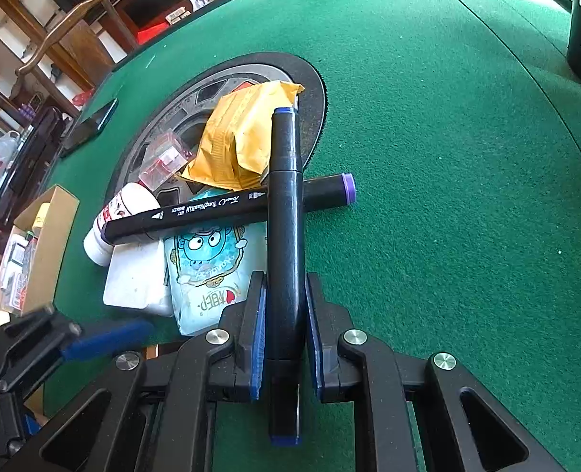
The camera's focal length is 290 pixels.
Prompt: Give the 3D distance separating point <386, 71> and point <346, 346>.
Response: 17.2 centimeters

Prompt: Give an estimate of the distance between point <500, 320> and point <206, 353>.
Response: 10.5 centimeters

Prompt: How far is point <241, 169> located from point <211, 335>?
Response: 9.0 centimeters

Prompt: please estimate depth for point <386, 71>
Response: 16.6 centimeters

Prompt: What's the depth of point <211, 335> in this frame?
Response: 8.4 centimeters

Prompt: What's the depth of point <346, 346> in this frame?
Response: 7.8 centimeters

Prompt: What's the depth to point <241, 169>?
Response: 14.6 centimeters

